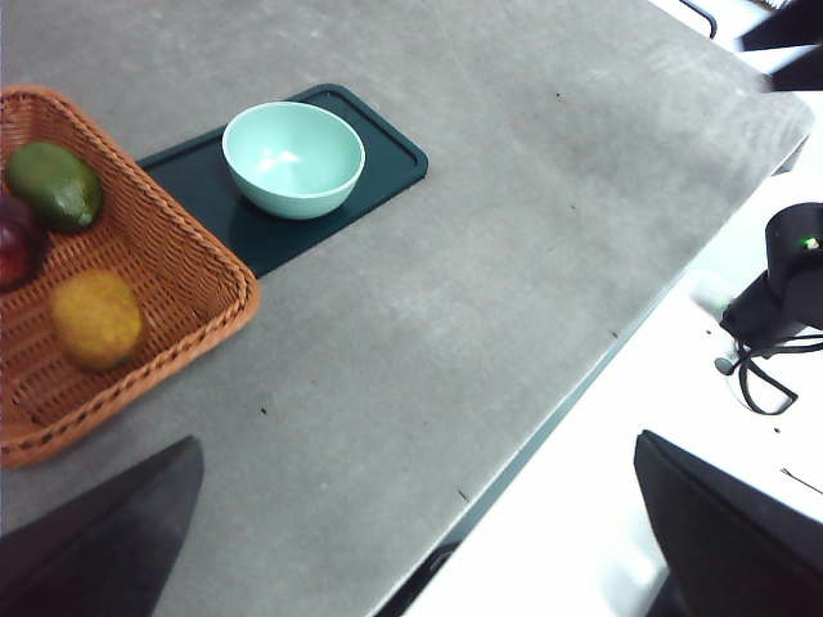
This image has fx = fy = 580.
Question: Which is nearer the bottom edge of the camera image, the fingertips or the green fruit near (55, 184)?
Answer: The fingertips are closer to the bottom edge than the green fruit near (55, 184).

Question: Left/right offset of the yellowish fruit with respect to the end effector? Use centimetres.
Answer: About 21.4 cm left.

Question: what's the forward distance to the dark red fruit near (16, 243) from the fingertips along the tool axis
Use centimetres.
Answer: Roughly 29.1 cm ahead of the tips.

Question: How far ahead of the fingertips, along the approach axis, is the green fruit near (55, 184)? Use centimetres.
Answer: Around 33.5 cm to go.

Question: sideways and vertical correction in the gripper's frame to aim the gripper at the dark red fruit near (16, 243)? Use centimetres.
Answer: To line the gripper up with the dark red fruit near (16, 243) in its own frame, it should move 28.1 cm left and 2.8 cm down.

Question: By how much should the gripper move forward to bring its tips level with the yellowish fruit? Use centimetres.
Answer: Approx. 25.5 cm.

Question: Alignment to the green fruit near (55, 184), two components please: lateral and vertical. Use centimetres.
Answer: Move the gripper 27.2 cm left and 0.5 cm up.

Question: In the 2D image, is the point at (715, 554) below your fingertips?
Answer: Yes.

